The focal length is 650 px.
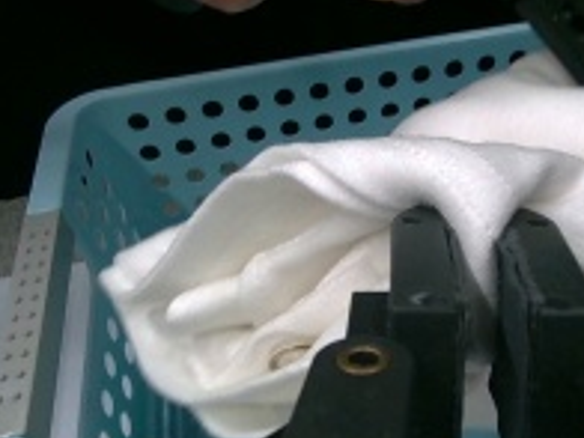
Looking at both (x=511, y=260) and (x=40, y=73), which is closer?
(x=511, y=260)

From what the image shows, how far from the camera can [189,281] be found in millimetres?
144

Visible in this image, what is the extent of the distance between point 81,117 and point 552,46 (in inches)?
7.07

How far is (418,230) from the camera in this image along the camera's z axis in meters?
0.094

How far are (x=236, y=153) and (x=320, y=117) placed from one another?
0.129 feet

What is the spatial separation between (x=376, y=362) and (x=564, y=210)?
0.054 m

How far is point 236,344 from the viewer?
14.1 centimetres

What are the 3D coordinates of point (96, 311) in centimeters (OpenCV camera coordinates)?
(-6.5, 3.2, 23.7)

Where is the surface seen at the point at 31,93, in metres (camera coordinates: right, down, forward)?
(-0.356, -0.175, 0.971)

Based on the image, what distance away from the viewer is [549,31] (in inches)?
5.84

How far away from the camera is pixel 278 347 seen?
13.2 cm

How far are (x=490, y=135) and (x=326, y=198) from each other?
0.057 metres

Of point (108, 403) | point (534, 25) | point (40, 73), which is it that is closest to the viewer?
point (534, 25)

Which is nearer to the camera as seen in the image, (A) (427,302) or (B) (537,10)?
(A) (427,302)

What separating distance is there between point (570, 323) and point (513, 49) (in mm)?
229

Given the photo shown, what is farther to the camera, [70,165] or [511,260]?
[70,165]

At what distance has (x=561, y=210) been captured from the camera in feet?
0.347

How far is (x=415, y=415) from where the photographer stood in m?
0.063

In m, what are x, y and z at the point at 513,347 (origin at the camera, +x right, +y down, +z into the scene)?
(0.027, 0.016, 0.077)

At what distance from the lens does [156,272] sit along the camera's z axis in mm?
142

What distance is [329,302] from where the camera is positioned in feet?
0.424

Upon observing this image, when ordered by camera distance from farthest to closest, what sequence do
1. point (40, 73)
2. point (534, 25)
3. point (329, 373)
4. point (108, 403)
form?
point (40, 73), point (108, 403), point (534, 25), point (329, 373)

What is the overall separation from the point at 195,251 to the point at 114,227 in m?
0.140
